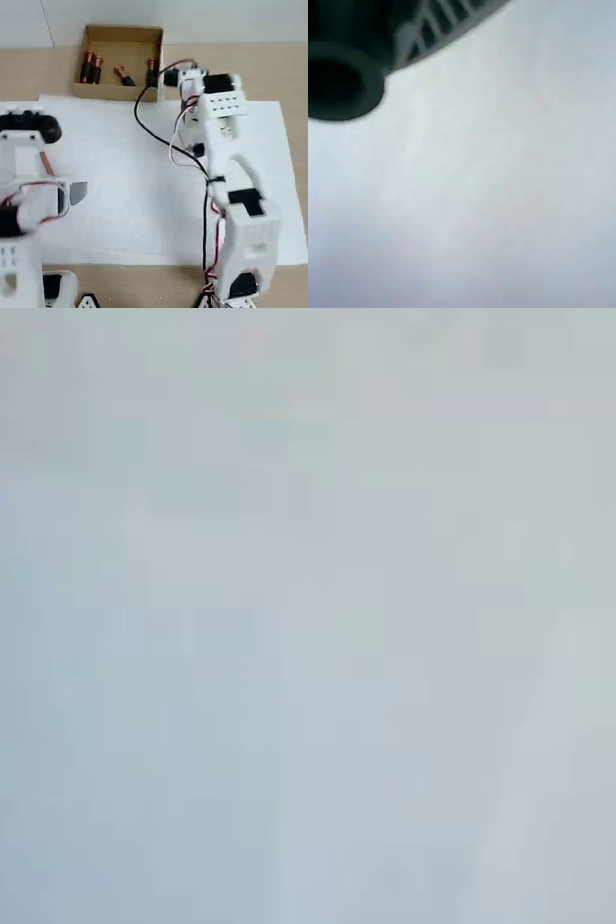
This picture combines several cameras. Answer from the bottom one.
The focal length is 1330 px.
3D dist point <564, 412> to point <190, 380>: 2.6 in
distance point <579, 465> to point <404, 427>: 1.2 in
direct distance point <588, 722>–point <408, 344>: 2.9 in
point <579, 465> z-depth: 9.0 in
point <408, 344> distance from viewpoint: 9.1 in
